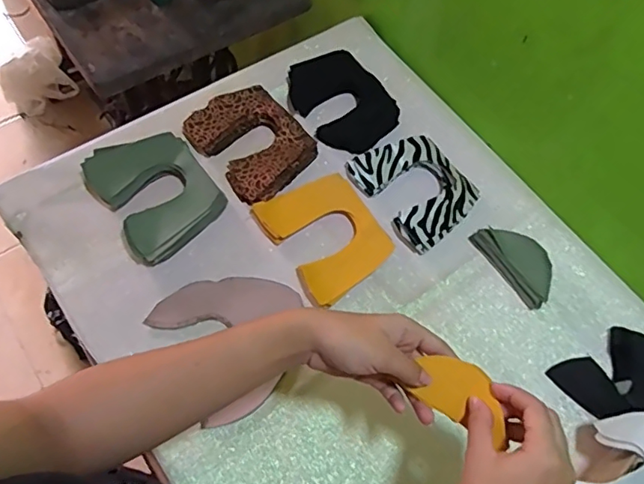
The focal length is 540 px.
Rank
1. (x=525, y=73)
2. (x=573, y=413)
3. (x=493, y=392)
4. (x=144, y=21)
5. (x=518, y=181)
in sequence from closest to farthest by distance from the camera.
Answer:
(x=493, y=392) < (x=573, y=413) < (x=525, y=73) < (x=518, y=181) < (x=144, y=21)

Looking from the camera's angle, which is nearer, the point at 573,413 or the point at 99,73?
the point at 573,413

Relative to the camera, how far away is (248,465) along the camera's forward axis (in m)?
0.573

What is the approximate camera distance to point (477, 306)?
68.3 cm

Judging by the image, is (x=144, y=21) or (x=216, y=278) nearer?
(x=216, y=278)

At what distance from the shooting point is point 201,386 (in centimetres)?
39.7

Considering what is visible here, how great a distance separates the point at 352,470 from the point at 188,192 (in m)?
0.373

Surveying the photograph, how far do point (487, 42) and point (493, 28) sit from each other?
24mm

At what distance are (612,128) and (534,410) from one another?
1.285ft

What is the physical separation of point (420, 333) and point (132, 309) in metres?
0.357

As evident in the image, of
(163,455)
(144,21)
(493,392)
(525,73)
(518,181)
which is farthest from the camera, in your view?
(144,21)

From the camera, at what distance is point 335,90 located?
0.796 metres

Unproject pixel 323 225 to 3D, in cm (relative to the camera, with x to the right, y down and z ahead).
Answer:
(0.2, -2.1, 71.5)

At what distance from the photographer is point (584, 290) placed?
28.07 inches

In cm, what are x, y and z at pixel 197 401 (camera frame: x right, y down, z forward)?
(-9.4, 11.9, 40.0)

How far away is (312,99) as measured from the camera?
0.793 m

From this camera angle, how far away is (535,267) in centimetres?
69.2

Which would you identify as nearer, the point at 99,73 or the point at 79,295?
the point at 79,295

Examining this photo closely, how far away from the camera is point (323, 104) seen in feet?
2.600

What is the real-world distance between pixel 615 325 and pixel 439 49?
45.0cm

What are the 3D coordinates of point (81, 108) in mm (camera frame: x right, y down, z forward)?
(-758, -422, 1659)

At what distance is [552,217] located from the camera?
0.761 meters

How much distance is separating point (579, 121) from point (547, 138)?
59 mm
